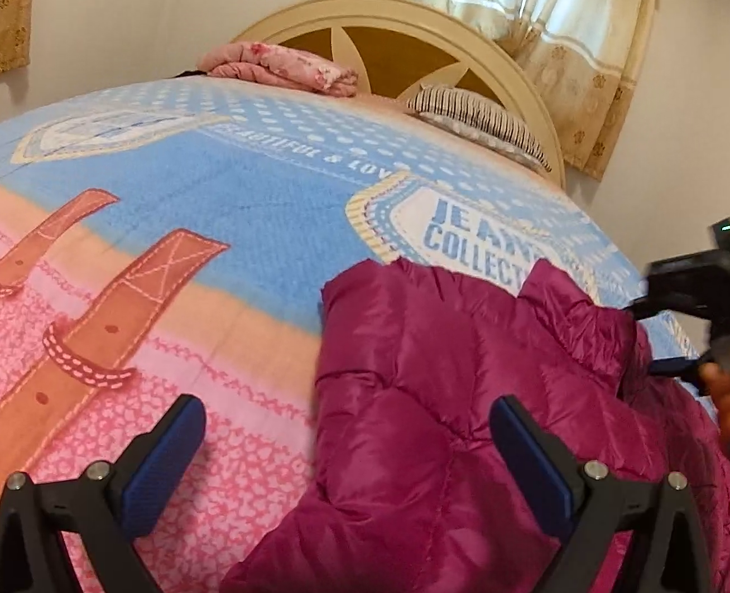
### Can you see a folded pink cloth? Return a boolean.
True

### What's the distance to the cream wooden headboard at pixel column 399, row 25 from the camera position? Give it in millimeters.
1193 mm

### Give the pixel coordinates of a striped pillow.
column 478, row 117

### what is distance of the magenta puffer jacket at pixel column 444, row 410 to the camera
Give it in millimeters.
139 mm

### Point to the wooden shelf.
Not in frame

